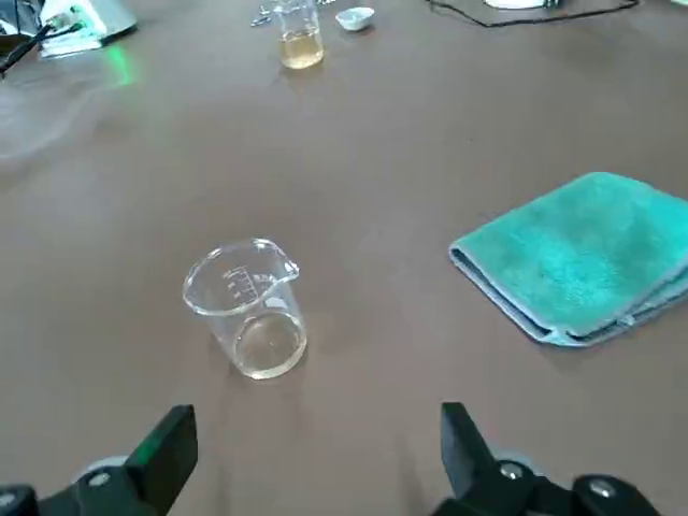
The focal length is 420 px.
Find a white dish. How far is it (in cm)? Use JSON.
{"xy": [355, 18], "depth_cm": 72.7}
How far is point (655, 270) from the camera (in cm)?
25.8
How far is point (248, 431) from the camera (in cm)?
24.3
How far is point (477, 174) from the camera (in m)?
0.382
